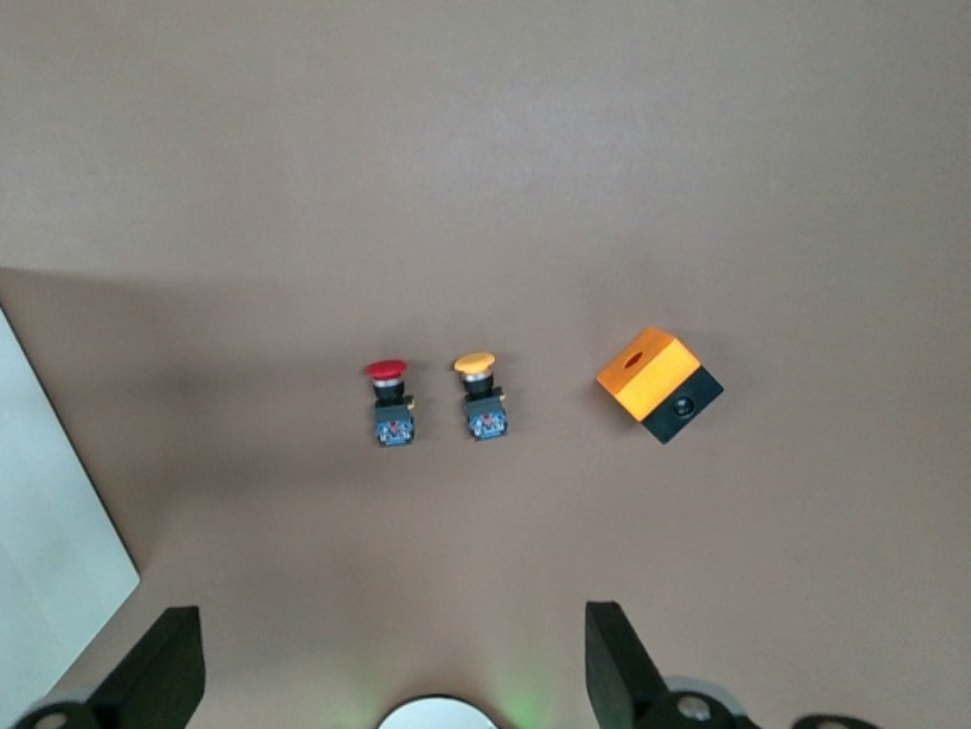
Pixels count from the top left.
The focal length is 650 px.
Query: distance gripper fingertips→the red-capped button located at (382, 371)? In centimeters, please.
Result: 44.4 centimeters
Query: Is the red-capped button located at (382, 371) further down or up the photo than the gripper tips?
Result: up
